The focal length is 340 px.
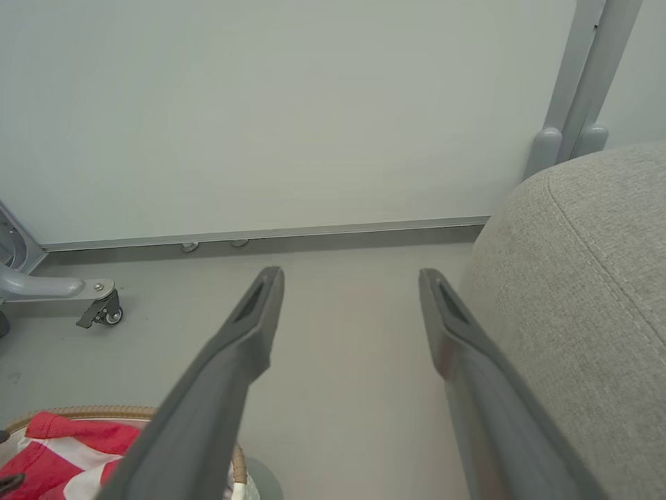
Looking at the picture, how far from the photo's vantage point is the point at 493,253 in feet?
0.90

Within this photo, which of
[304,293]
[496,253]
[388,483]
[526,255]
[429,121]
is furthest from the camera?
[304,293]

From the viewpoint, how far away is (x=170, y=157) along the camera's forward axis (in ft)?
1.80

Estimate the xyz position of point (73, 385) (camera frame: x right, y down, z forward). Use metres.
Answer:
(-0.417, 0.218, 0.540)

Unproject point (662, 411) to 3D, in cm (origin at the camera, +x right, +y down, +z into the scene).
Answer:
(14.1, 6.9, 13.7)

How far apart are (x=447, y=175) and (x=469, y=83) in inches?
5.61

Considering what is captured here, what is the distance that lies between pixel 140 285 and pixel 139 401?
0.26m

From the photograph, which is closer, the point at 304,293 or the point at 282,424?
the point at 282,424

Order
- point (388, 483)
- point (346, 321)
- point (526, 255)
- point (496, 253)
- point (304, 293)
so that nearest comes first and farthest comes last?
1. point (526, 255)
2. point (496, 253)
3. point (388, 483)
4. point (346, 321)
5. point (304, 293)

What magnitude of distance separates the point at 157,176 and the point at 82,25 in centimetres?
22.5

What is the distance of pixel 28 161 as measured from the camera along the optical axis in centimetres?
55.9

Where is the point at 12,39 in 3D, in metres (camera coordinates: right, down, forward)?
(-0.427, -0.281, 0.431)

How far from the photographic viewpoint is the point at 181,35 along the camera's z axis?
16.86 inches

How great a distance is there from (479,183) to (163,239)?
1.955 ft

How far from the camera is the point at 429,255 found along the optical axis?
65.5 cm

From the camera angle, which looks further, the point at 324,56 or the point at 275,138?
the point at 275,138

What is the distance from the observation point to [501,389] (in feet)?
0.21

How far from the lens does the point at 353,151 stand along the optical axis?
0.53 metres

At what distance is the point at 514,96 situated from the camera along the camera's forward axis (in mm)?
463

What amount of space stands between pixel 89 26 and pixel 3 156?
0.998ft

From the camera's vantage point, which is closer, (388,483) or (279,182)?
(388,483)

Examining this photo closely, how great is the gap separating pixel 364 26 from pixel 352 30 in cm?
1.6

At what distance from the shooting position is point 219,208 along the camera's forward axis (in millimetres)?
615
